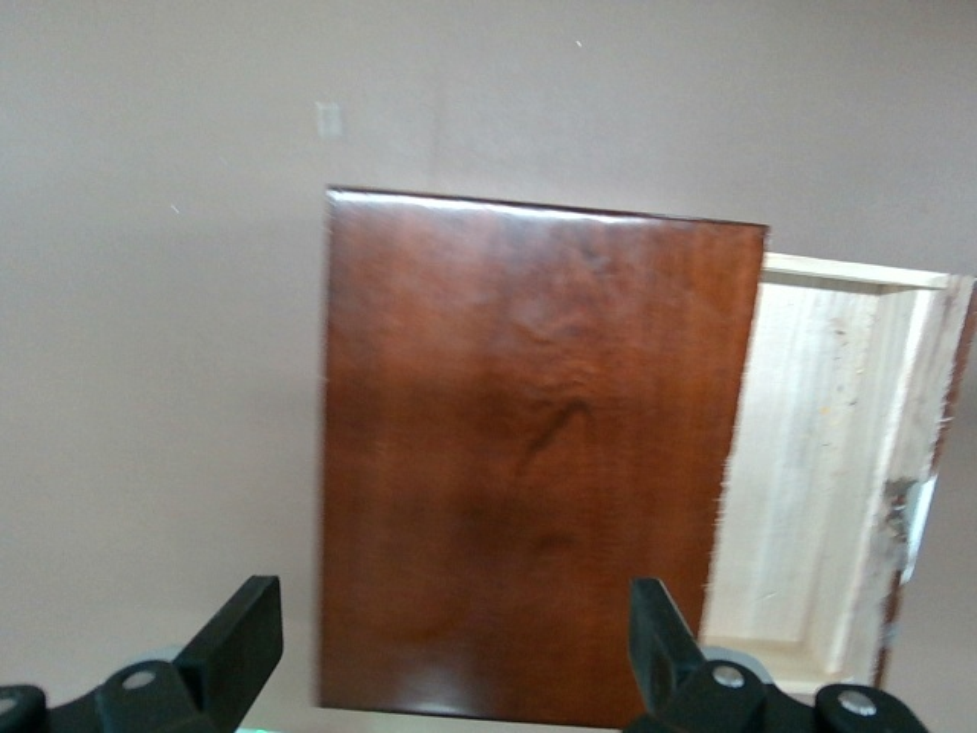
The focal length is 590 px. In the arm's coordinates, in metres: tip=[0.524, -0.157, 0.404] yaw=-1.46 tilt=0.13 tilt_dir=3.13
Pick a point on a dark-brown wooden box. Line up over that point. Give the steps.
Dark-brown wooden box: pixel (519, 457)
Spot straight below the gripper: (481, 405)
Offset right in the picture ≈ 0.022 m
Offset up in the picture ≈ -0.034 m
Picture right, in the arm's axes = (cos(yaw), sin(yaw)) = (cos(-1.46), sin(-1.46)) = (0.111, -0.994)
Picture up, in the arm's axes = (-sin(yaw), cos(yaw)) = (0.994, 0.111)
Move = offset right × picture right + offset up × picture up = 0.022 × (0.111, -0.994) + (-0.034) × (0.994, 0.111) = (-0.031, -0.026) m
Goal = tip + move = (0.524, -0.157) + (-0.031, -0.026) = (0.493, -0.183) m
Distance to move = √((-0.031)² + (-0.026)²) = 0.040 m
Lined up already (within 0.02 m)? 0.040 ≥ 0.02, so no
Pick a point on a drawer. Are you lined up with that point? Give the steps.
Drawer: pixel (825, 475)
Spot straight below the gripper: (481, 405)
Offset right in the picture ≈ 0.267 m
Offset up in the picture ≈ -0.087 m
Picture right, in the arm's axes = (cos(yaw), sin(yaw)) = (cos(-1.46), sin(-1.46)) = (0.111, -0.994)
Picture up, in the arm's axes = (-sin(yaw), cos(yaw)) = (0.994, 0.111)
Move = offset right × picture right + offset up × picture up = 0.267 × (0.111, -0.994) + (-0.087) × (0.994, 0.111) = (-0.057, -0.275) m
Goal = tip + move = (0.524, -0.157) + (-0.057, -0.275) = (0.467, -0.432) m
Distance to move = √((-0.057)² + (-0.275)²) = 0.281 m
Lined up (within 0.02 m)? 0.281 ≥ 0.02, so no
